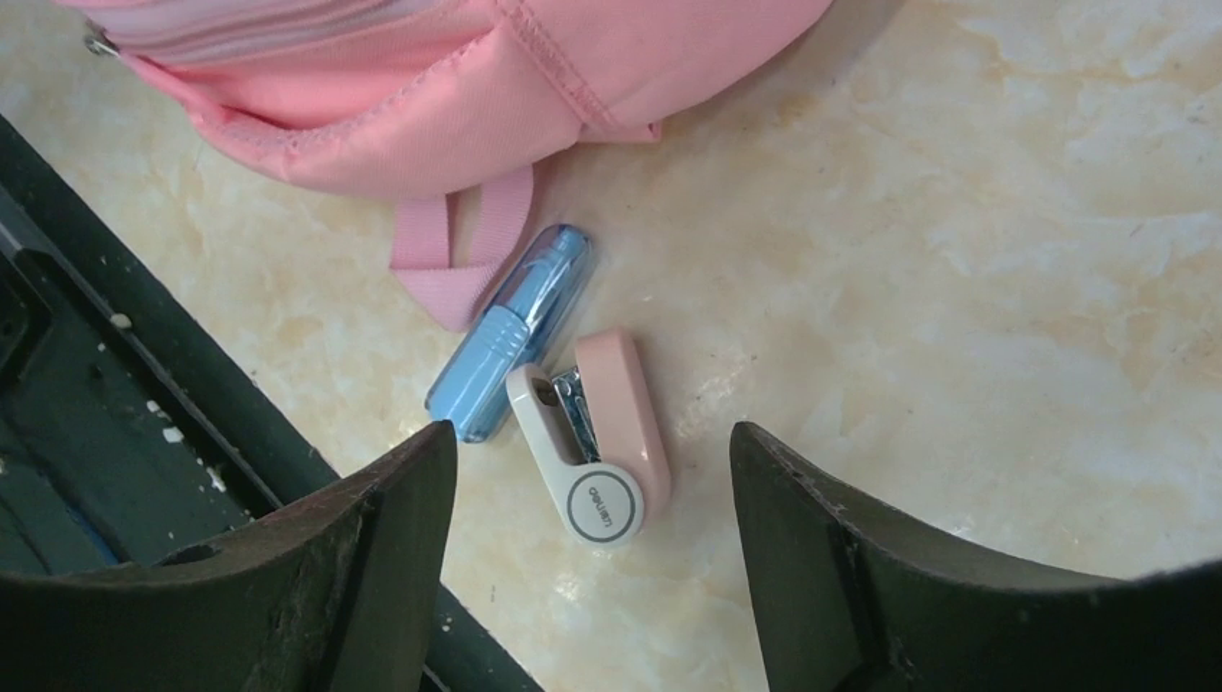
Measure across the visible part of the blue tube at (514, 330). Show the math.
True size ~ 2.7 cm
Edge pixels: (484, 310), (548, 354)
Apparent size = sqrt((548 - 484)**2 + (354 - 310)**2) = 78 px
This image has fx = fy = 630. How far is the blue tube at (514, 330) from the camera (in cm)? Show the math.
Depth = focal length * true size / apparent size = 630 * 2.7 / 78 = 21.8 cm
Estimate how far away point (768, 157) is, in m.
0.21
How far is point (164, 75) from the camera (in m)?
0.18
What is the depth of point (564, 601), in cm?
21.4
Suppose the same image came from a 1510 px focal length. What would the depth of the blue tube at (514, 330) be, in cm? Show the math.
Depth = focal length * true size / apparent size = 1510 * 2.7 / 78 = 52.3 cm
